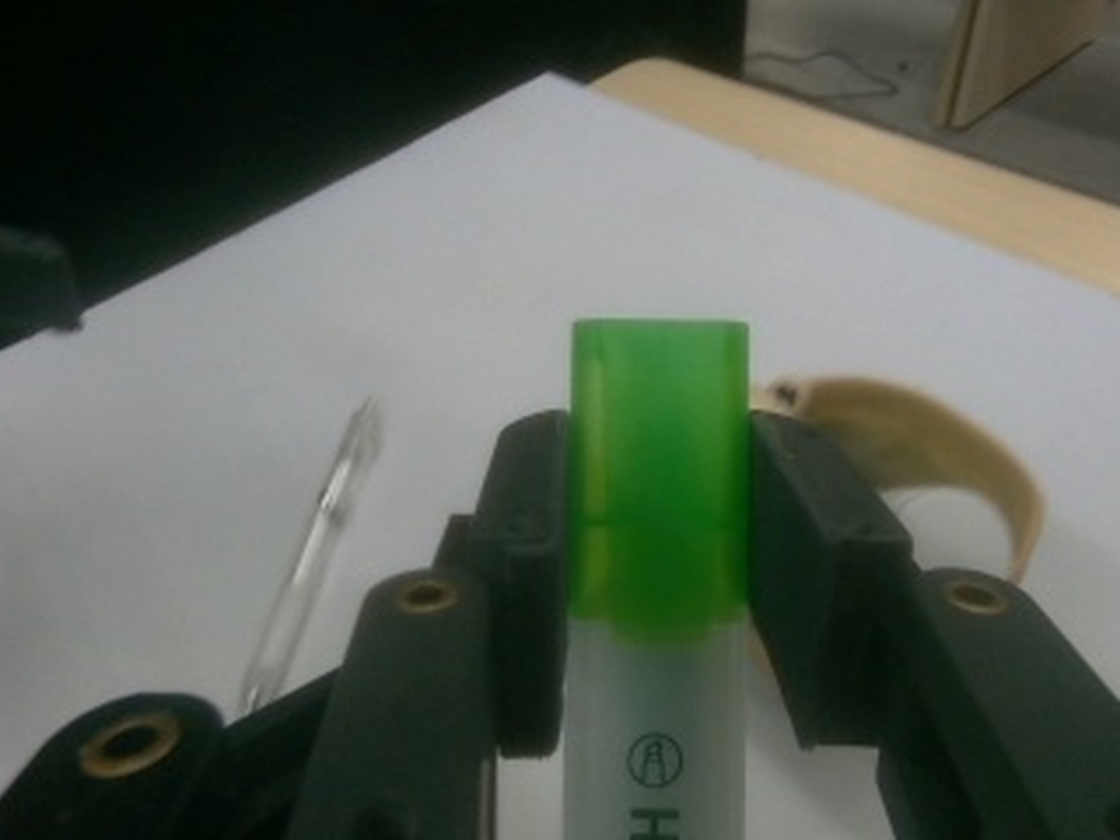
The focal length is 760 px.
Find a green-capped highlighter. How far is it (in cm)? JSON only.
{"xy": [656, 687], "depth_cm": 8.1}
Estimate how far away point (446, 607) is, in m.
0.06
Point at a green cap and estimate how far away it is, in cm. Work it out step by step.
Pixel: (659, 379)
Edge pixels: (659, 323), (659, 638)
Size in pixels = 638 - 323 = 315 px
Real size ≈ 3.4 cm
Depth = focal length · real size / size in pixels = 760 · 3.4 / 315 = 8.2 cm
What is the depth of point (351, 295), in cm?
40.2
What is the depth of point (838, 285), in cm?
35.9
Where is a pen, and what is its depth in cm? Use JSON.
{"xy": [267, 663], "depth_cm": 26.1}
